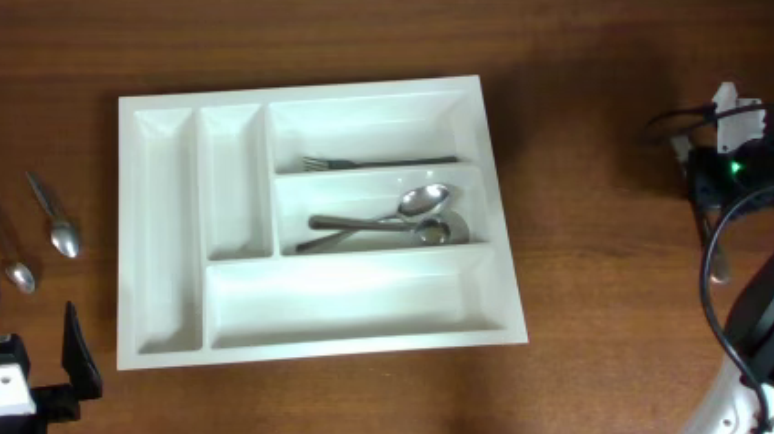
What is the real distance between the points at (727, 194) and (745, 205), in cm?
2.6
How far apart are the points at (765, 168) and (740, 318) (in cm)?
27.4
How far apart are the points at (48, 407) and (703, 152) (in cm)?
71.8
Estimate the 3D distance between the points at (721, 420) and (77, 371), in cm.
51.0
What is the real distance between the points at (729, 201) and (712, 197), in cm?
1.8
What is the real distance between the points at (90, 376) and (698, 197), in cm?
65.2
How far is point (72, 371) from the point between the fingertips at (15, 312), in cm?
9.4
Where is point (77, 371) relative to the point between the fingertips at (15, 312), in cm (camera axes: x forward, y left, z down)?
-4.9, -6.9, 4.5
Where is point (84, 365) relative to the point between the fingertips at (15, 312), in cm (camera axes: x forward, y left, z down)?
-5.6, -7.7, 3.9
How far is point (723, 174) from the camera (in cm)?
87.6
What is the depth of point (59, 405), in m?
0.713
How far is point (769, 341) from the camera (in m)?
0.565
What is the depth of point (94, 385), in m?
0.740
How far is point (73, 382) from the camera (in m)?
0.726
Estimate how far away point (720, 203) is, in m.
0.887
